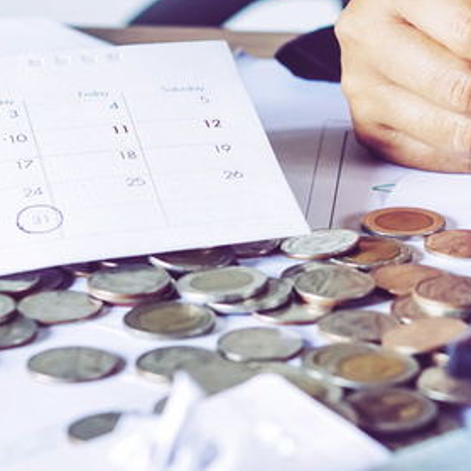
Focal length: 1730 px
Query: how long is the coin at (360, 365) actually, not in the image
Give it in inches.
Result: Roughly 1.0 inches
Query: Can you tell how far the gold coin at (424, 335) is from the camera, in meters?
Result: Roughly 0.406 meters
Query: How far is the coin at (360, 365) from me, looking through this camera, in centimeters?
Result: Roughly 39.2 centimeters
